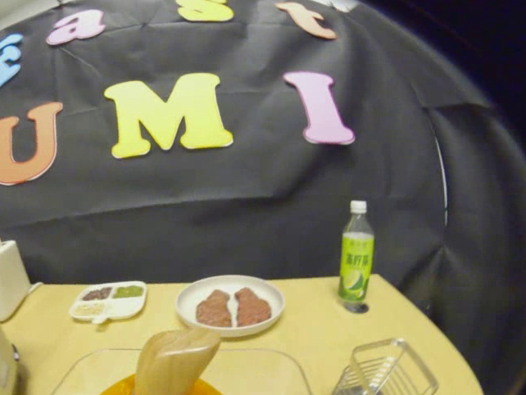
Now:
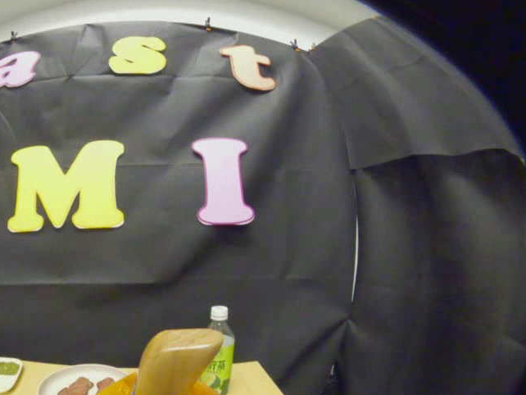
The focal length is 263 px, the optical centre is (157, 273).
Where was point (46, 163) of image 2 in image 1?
[143, 94]
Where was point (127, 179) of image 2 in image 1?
[228, 105]
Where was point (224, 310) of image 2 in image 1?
[362, 203]
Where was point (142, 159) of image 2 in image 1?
[239, 88]
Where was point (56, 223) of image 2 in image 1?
[164, 145]
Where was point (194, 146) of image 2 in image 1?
[286, 77]
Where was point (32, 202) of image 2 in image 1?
[136, 129]
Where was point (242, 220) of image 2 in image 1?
[345, 139]
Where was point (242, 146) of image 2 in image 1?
[328, 79]
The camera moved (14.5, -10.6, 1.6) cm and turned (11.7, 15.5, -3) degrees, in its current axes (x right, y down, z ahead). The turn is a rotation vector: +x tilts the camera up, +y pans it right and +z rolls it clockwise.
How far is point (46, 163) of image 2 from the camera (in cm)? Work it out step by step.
Same point in image 1: (143, 94)
Lens distortion: too large to triangulate
Depth ≈ 68.5 cm
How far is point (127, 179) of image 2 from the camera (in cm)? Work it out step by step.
Same point in image 1: (228, 105)
Lens distortion: too large to triangulate
Depth ≈ 72.4 cm
